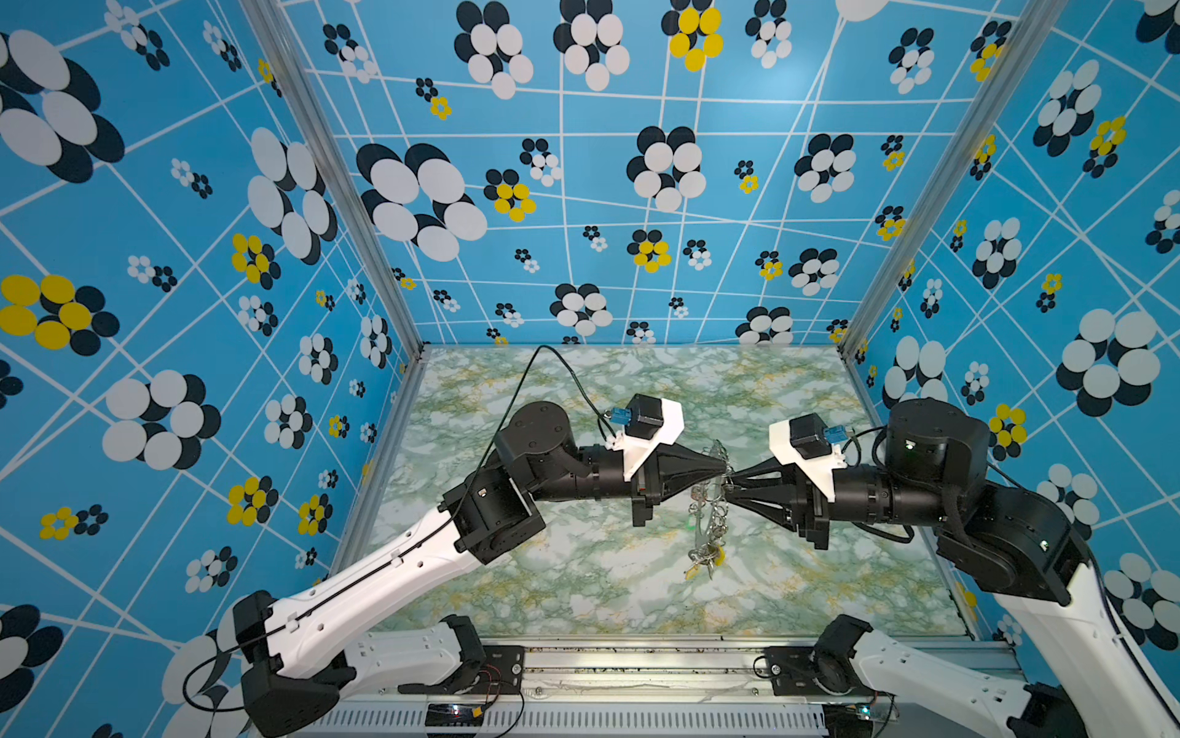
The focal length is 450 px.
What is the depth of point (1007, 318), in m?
0.775
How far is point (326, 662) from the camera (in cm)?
41.3
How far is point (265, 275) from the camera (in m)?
0.731
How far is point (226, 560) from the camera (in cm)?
66.1
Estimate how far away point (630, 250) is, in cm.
105.1
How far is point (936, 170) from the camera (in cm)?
88.9
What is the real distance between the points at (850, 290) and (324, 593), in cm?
118.7
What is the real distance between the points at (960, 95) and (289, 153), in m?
1.169
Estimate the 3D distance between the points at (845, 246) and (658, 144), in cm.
49.1
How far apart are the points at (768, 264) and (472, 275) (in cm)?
71.0
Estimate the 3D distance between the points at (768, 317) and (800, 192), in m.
0.339
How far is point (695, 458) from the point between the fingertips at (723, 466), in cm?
3.6
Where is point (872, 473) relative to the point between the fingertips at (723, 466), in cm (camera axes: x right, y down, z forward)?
13.6, 0.1, -3.5
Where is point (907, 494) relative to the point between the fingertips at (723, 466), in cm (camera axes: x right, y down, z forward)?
15.8, 1.7, -5.4
